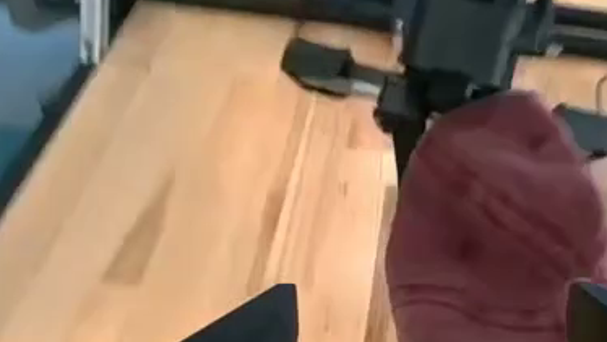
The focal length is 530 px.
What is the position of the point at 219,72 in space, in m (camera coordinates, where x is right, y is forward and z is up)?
(-0.084, 0.589, 0.103)

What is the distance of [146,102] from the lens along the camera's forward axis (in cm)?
56.5

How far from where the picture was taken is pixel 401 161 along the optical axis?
0.283 meters

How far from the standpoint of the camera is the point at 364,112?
1.771 feet

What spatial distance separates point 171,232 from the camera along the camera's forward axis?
465 millimetres

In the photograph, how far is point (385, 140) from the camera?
0.514 m

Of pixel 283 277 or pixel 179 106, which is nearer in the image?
pixel 283 277

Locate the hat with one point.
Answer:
[505, 268]

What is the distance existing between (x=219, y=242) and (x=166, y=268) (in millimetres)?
46

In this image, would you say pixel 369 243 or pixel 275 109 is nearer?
pixel 369 243

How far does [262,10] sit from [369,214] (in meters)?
0.309

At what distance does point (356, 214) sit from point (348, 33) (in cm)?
25.0

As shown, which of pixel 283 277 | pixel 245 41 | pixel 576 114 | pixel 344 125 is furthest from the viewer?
pixel 245 41

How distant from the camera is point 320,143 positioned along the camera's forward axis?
51.7 cm

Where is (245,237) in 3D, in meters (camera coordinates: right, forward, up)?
(-0.046, 0.456, -0.057)

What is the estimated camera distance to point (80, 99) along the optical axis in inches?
22.53

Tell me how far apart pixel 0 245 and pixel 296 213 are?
23.9cm

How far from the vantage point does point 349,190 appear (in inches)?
18.86
